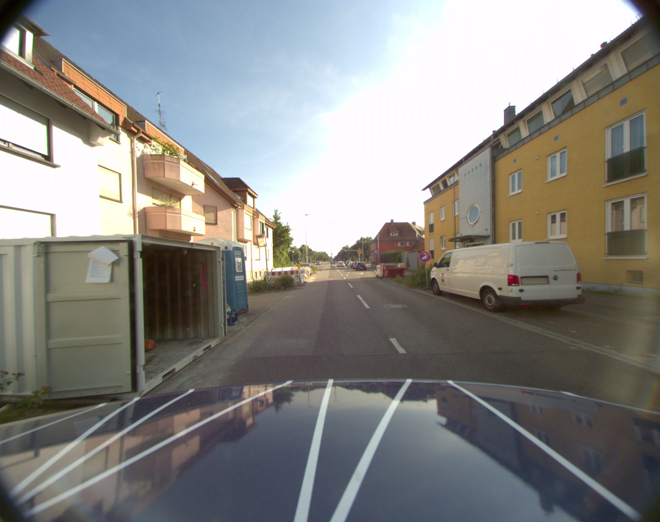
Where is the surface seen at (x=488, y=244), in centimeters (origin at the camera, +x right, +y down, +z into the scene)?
(1007, -122, 1482)

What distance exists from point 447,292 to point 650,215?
22.1ft

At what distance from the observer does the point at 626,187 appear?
8.25 m

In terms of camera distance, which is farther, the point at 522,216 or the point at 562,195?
the point at 522,216

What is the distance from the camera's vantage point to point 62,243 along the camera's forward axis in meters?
6.88

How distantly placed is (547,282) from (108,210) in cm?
1624

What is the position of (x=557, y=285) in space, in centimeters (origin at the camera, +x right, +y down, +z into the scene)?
(550, 53, 563)

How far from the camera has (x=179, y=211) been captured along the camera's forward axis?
41.9ft

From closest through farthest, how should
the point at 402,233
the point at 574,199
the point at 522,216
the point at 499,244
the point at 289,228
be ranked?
the point at 574,199
the point at 522,216
the point at 499,244
the point at 289,228
the point at 402,233

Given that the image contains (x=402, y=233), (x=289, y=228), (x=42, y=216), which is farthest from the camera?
(x=402, y=233)

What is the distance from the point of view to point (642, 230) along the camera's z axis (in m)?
7.95

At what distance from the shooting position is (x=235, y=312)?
6.69 metres

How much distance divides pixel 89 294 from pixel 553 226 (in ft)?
53.3

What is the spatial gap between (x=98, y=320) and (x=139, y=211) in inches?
493

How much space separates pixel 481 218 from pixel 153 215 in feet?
64.6

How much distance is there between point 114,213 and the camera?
1066 centimetres

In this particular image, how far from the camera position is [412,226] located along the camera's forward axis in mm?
55174

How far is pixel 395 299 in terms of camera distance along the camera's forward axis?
9.95 m

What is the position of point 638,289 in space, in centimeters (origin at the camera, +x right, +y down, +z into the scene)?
(1053, 90, 795)

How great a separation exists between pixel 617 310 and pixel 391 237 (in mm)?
46130

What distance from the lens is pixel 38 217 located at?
249 inches

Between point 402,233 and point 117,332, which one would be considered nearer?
point 117,332
